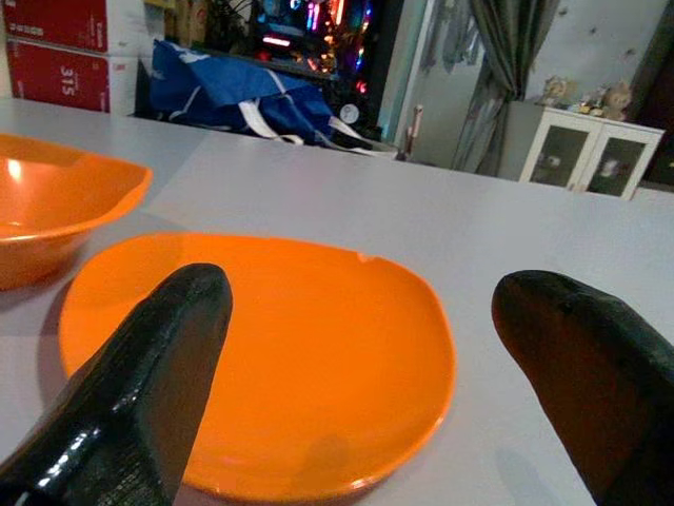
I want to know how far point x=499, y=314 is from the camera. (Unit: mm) Approx. 102 millimetres.
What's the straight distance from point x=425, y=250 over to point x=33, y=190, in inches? Approx. 12.8 inches.
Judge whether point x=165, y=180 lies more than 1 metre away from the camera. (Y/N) N.
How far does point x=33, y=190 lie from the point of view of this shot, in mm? Approx. 303 millimetres.
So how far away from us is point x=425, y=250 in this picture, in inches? Approx. 16.3 inches.
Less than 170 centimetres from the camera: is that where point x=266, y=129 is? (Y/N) Y.
